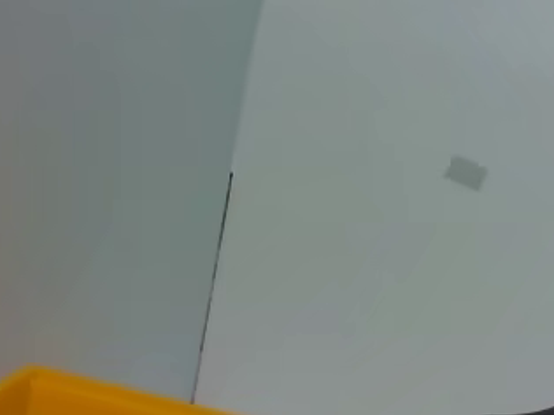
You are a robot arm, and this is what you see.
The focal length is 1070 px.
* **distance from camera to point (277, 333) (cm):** 95.4
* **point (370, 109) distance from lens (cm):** 91.6
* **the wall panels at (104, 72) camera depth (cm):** 69.1
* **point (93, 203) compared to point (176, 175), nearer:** point (93, 203)
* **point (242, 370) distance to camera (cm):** 96.5
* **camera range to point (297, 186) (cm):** 93.7
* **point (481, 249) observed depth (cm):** 90.5
